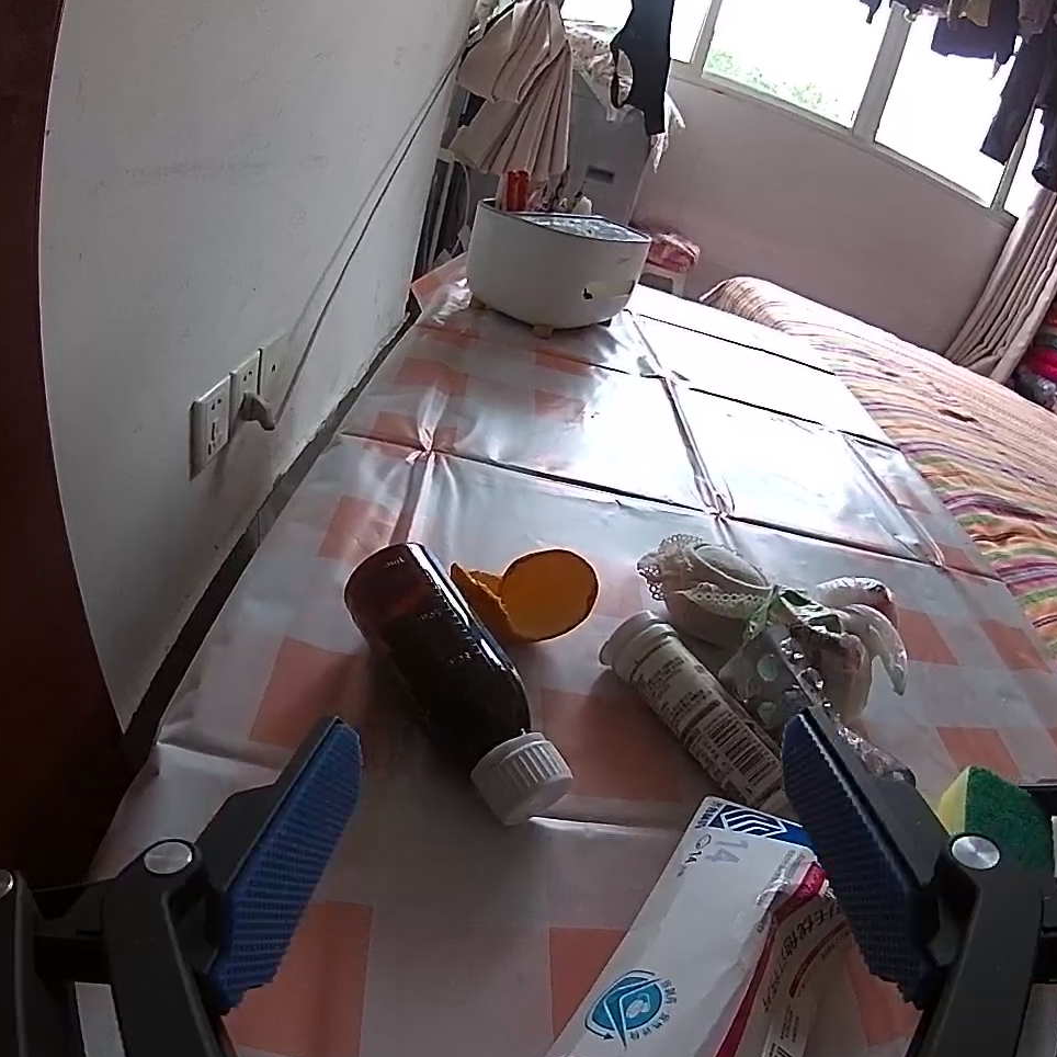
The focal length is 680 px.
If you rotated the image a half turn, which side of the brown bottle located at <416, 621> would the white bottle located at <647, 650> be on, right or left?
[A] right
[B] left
[B] left
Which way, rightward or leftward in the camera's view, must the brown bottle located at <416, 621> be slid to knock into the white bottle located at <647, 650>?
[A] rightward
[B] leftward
[A] rightward
